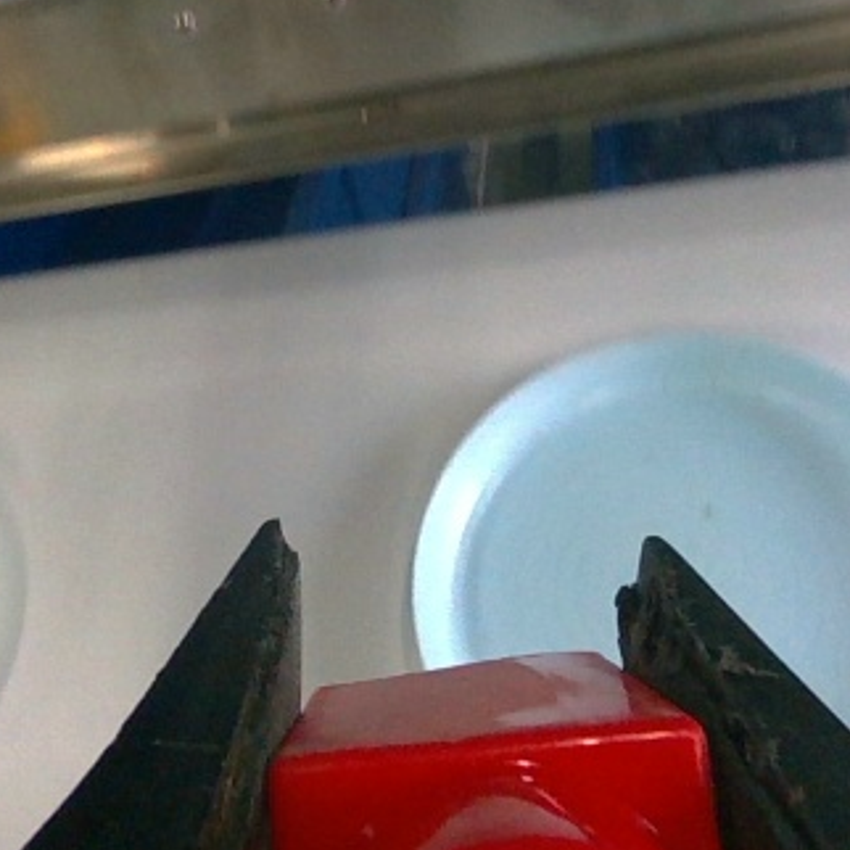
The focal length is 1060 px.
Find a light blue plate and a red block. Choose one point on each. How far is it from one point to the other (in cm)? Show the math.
Light blue plate: at (769, 513), depth ≈ 36.2 cm
Red block: at (502, 790), depth ≈ 7.4 cm
Difference across the image ≈ 13.4 cm
Depth difference = 36.2 − 7.4 = 28.8 cm
Distance = √(difference across the image² + depth difference²) = √(13.4² + 28.8²) = 31.8 cm
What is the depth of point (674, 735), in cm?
7.7
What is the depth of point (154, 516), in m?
0.45
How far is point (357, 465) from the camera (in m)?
0.43
